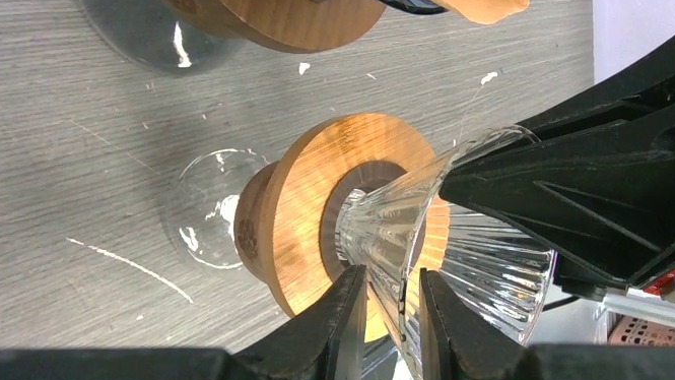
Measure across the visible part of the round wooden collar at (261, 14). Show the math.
Actual size ≈ 8.7 cm
Edges: (169, 5), (372, 25)
Size in pixels = √((372 − 169)² + (25 − 5)²) = 204 px
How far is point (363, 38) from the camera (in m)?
0.351
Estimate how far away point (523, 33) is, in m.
0.511
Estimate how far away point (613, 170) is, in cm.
14.2
